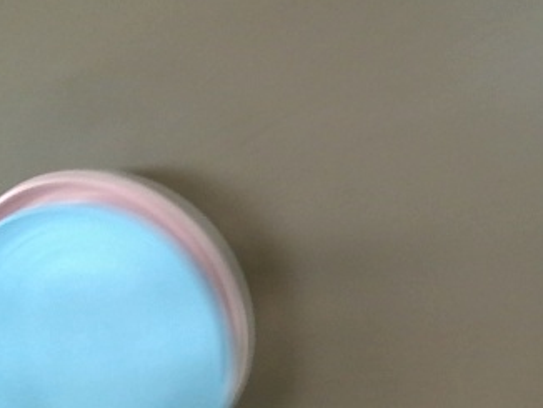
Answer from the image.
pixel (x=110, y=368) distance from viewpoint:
38.9 centimetres
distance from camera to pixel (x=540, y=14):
36.5 centimetres
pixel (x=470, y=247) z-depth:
38.5 centimetres
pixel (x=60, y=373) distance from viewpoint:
39.5 centimetres
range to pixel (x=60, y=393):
39.5 centimetres
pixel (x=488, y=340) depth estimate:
38.6 centimetres
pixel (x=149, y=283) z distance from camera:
37.8 centimetres
